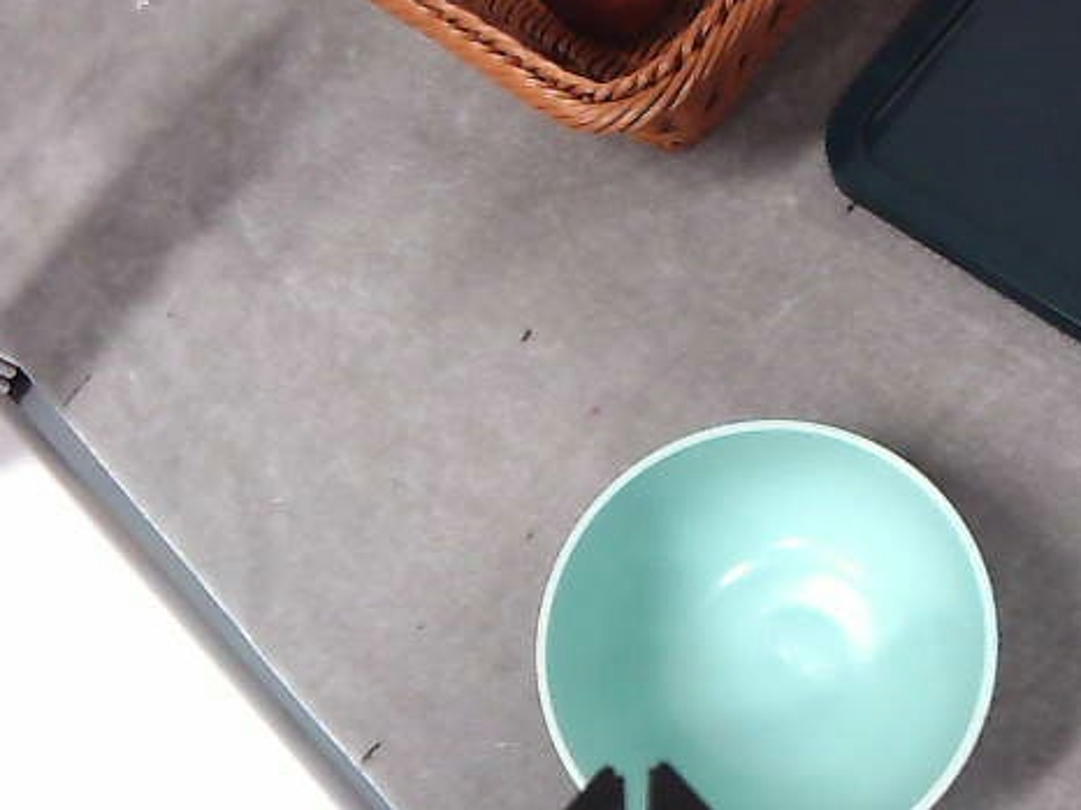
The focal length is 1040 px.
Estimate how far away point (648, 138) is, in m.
0.367
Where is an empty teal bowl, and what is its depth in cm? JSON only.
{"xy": [768, 646], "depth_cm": 31.4}
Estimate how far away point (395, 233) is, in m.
0.416
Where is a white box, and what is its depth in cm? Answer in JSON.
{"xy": [80, 762], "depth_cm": 39.7}
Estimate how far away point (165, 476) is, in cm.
42.2
